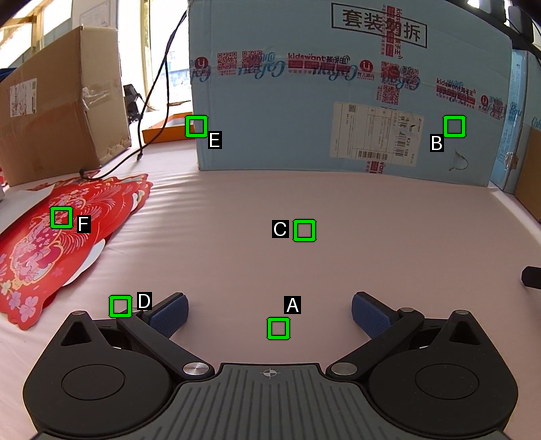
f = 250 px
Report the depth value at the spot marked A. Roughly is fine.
Roughly 14 cm from the viewpoint.

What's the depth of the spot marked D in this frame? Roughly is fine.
I'd estimate 15 cm.

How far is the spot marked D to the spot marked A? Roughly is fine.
Roughly 11 cm.

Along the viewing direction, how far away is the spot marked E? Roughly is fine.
Around 29 cm.

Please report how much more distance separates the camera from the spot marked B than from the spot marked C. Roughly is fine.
Approximately 5 cm.

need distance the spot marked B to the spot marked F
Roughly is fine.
I get 55 cm.

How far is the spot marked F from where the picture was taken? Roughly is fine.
About 24 cm.

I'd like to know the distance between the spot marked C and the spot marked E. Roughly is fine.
That's roughly 20 cm.

